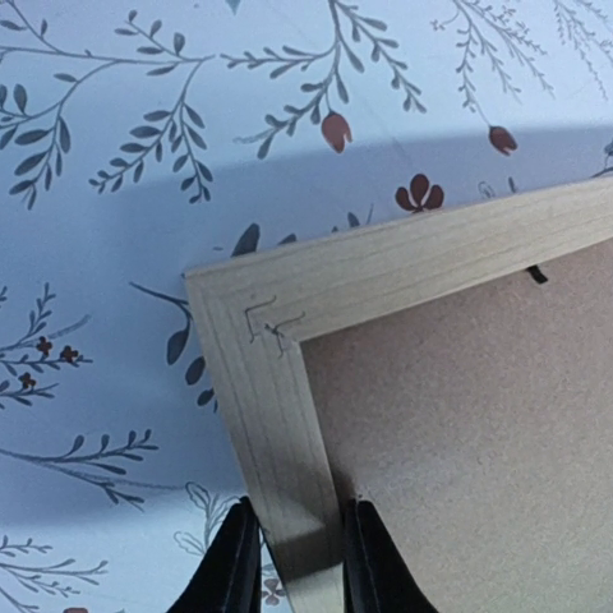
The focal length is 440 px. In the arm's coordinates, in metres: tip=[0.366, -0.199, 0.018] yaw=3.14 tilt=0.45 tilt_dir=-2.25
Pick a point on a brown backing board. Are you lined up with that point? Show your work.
Brown backing board: pixel (521, 422)
Where the gripper would land: (300, 519)
Offset right in the picture ≈ 0.072 m
Offset up in the picture ≈ 0.012 m
Picture right, in the arm's axes = (cos(yaw), sin(yaw)) = (cos(3.14), sin(3.14)) = (-1.000, 0.002)
Picture up, in the arm's axes = (-sin(yaw), cos(yaw)) = (-0.002, -1.000)
Move = offset right · picture right + offset up · picture up = 0.072 · (-1.000, 0.002) + 0.012 · (-0.002, -1.000) = (-0.072, -0.012) m
Target = tip + move = (0.366, -0.199) + (-0.072, -0.012) = (0.294, -0.211) m
Distance to move = √((-0.072)² + (-0.012)²) = 0.073 m
Lined up (within 0.02 m)? 0.073 ≥ 0.02, so no
